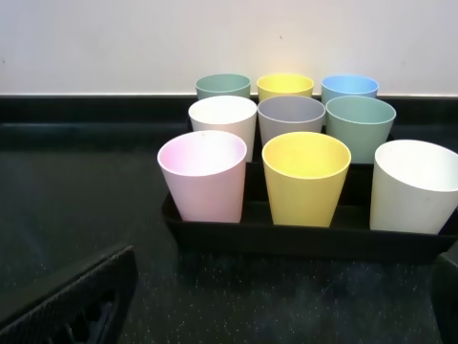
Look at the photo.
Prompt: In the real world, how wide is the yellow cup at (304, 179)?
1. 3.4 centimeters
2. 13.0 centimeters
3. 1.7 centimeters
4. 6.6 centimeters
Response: 4

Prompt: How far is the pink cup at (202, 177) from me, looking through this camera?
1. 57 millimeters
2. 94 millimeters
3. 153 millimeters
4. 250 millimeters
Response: 4

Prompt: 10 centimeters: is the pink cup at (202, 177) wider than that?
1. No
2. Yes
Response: 1

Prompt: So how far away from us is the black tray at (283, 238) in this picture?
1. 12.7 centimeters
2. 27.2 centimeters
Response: 2

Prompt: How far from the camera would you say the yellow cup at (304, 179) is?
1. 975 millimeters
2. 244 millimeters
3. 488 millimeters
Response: 2

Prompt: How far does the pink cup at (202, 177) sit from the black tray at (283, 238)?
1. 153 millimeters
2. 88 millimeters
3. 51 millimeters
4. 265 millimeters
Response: 2

